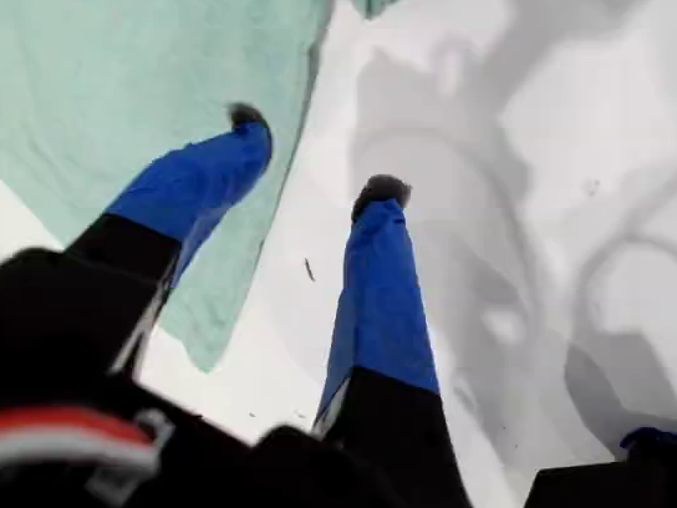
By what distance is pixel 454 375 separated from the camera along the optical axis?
29.8 centimetres

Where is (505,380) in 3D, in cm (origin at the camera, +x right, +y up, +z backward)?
(7.9, -5.9, -28.5)

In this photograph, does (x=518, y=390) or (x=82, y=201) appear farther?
(x=82, y=201)

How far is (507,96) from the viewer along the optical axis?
0.814 ft

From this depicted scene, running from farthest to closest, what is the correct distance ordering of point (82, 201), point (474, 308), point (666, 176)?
point (82, 201), point (474, 308), point (666, 176)

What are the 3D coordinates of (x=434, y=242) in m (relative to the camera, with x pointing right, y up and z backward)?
(0.045, 0.006, -0.283)

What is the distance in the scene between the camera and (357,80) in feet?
0.912

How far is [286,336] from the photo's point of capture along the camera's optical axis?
1.119ft

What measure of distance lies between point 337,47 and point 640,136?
5.28 inches

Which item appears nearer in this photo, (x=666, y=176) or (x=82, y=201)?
(x=666, y=176)

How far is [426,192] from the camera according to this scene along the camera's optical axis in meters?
0.278

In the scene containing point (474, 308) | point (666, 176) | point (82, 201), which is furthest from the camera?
point (82, 201)

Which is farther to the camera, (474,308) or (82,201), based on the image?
(82,201)

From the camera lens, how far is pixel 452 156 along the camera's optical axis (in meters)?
0.267

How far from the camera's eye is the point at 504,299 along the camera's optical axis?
27.5 centimetres

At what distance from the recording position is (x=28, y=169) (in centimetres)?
40.5

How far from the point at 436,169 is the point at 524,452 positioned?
0.141 meters

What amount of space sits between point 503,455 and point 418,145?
0.155 m

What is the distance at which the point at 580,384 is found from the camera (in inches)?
10.57

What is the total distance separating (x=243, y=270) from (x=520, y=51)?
183mm

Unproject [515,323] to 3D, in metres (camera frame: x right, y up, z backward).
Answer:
(0.080, -0.031, -0.275)

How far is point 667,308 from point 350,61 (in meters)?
0.170

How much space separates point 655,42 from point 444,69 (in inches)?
3.15
